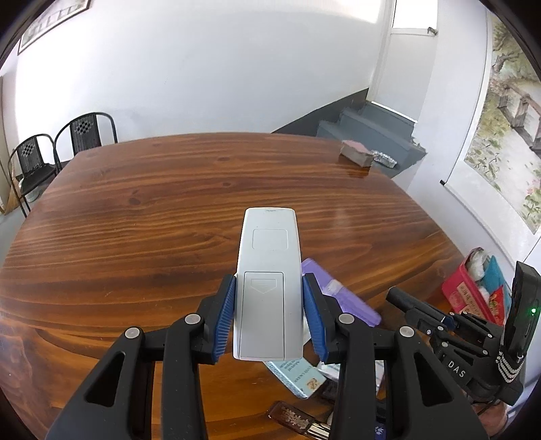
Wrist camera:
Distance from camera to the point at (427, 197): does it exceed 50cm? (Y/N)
Y

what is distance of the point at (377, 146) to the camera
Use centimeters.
~134.1cm

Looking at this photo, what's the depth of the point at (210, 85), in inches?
~52.6in

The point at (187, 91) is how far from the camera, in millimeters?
~1320mm

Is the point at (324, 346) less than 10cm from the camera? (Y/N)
Y

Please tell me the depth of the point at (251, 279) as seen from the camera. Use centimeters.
~11.8cm

